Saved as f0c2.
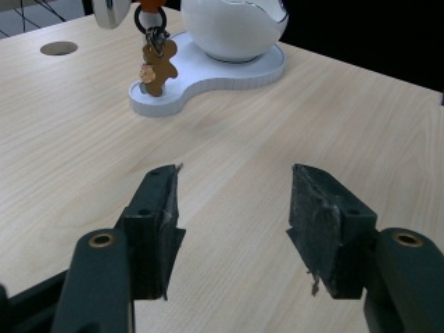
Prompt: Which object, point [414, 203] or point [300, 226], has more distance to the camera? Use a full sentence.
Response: Of point [414, 203] and point [300, 226], the more distant from the viewpoint is point [414, 203].

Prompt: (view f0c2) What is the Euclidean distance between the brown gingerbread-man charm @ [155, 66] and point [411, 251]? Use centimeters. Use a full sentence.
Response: The direct distance between the brown gingerbread-man charm @ [155, 66] and point [411, 251] works out to 26.7cm.

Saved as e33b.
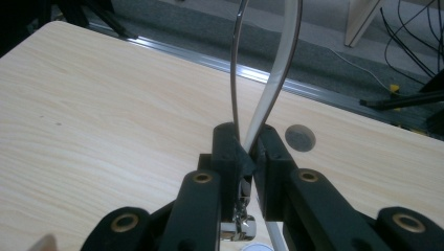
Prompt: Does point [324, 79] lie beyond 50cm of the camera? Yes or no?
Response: Yes

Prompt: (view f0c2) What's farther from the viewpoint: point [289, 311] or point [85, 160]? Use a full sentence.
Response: Looking at point [289, 311] and point [85, 160], the one further back is point [85, 160].

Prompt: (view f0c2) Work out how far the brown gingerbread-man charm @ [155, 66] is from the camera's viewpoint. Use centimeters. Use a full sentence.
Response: The photo places the brown gingerbread-man charm @ [155, 66] at a depth of 28.3cm.

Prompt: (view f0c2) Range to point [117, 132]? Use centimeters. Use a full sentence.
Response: The camera sees point [117, 132] at a depth of 28.7cm.

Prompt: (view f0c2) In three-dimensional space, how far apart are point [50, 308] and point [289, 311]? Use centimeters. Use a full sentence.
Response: From point [50, 308] to point [289, 311] it is 15.2cm.

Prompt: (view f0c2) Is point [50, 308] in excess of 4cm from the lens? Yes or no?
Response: Yes

